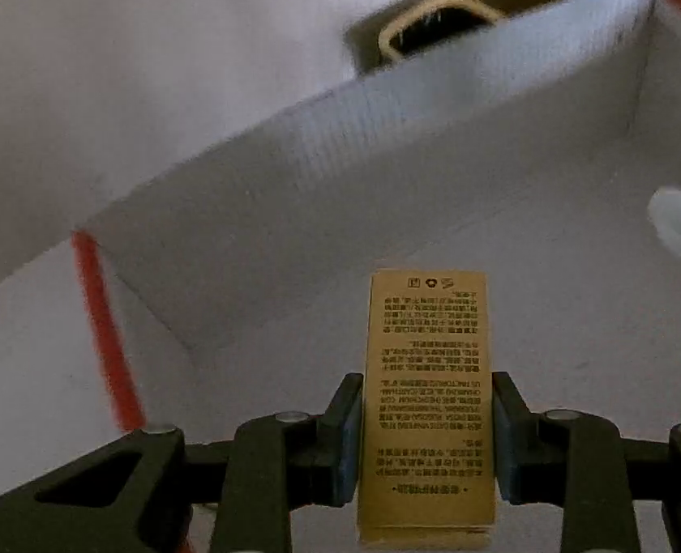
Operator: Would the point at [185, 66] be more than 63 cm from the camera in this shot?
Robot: Yes.
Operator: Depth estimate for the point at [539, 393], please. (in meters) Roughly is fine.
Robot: 0.26 m.
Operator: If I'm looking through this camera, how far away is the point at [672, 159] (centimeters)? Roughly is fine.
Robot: 28 cm.
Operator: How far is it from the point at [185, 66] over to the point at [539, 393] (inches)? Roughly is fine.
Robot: 38 in.
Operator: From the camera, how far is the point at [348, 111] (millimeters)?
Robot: 231 mm.
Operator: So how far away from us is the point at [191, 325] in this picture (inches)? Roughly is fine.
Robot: 11 in.
